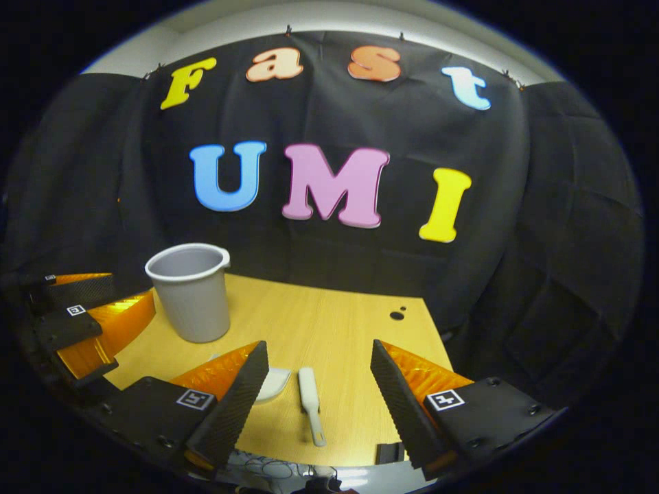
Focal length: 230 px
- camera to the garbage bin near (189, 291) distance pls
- About 39.5 cm.
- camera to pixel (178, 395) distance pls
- About 5.3 cm.
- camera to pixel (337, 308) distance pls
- About 73.7 cm.
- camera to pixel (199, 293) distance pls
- About 41.5 cm.
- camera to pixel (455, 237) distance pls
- About 71.1 cm.
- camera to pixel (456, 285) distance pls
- About 79.2 cm.
